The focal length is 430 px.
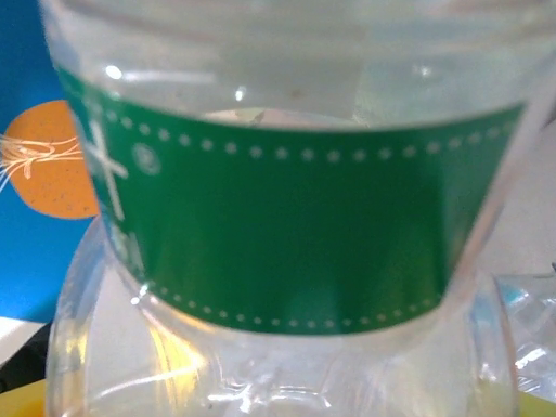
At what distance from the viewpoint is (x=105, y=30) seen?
0.204 m

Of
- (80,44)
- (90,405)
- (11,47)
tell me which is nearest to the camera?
(90,405)

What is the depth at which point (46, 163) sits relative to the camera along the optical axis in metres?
0.554

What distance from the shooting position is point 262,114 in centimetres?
18.2

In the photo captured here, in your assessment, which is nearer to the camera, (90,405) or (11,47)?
(90,405)

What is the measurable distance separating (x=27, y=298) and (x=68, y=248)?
82mm

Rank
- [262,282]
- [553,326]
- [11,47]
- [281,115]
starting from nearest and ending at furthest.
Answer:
[262,282] → [281,115] → [553,326] → [11,47]

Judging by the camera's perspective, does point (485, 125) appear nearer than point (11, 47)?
Yes

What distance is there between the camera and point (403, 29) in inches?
7.68

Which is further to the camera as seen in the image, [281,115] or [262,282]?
[281,115]

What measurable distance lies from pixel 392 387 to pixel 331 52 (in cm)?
15.3

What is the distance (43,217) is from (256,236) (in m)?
0.514

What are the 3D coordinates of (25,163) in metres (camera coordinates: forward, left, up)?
(0.540, 0.327, 0.059)

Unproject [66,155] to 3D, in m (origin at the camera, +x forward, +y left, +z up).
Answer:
(0.566, 0.285, 0.072)

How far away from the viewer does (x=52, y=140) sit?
0.556 metres

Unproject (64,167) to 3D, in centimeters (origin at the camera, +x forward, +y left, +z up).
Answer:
(56.6, 28.8, 5.6)

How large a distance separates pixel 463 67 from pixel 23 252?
556 mm

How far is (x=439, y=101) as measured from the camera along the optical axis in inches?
7.49

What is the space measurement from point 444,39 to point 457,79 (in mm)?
19

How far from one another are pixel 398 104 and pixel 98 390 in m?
0.161

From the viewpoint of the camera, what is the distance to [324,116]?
0.181 metres

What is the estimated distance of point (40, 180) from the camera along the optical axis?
0.551 m

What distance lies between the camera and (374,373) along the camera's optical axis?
0.269 ft
